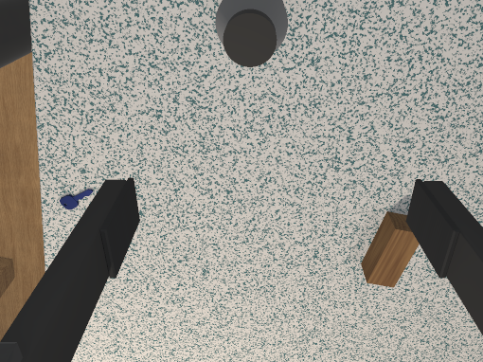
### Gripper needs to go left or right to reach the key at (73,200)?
left

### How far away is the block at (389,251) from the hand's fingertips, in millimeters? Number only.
354

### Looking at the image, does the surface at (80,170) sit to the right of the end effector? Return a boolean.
false

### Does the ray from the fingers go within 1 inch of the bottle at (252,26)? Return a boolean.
false

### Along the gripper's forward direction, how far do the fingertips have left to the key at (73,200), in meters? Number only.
0.254

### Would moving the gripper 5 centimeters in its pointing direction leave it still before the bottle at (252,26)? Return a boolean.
true

